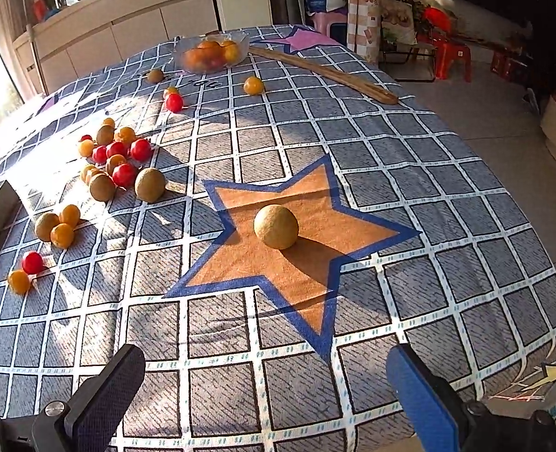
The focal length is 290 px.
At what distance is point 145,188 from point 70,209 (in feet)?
0.26

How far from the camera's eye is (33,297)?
0.17 m

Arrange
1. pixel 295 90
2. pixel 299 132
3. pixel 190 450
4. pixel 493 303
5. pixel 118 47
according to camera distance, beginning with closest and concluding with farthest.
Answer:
pixel 190 450
pixel 493 303
pixel 299 132
pixel 295 90
pixel 118 47

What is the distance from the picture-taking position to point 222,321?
14.9 cm

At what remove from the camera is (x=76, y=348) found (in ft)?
0.46

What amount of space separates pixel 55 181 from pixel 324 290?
323mm

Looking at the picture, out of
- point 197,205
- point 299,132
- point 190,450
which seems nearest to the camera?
point 190,450

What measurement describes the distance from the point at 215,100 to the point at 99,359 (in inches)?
12.01

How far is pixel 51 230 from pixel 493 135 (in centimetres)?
187.0

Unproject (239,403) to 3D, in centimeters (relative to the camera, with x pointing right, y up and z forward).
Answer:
(-1.8, -8.4, 11.8)

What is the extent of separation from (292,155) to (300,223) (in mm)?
76

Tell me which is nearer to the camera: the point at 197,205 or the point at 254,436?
the point at 254,436

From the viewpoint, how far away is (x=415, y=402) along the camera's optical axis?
7.3 centimetres

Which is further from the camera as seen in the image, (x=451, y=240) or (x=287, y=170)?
(x=287, y=170)

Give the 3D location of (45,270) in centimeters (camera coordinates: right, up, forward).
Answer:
(-19.7, -3.0, 18.3)

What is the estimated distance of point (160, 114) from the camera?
322mm

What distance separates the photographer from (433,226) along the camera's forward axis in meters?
0.18

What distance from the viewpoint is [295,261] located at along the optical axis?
0.17m

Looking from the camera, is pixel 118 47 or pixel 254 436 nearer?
pixel 254 436

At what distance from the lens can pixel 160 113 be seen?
324 mm

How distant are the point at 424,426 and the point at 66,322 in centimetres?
21.3

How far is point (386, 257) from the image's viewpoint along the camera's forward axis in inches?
6.62

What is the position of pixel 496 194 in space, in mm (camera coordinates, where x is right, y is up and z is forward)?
(188, 34, 195)
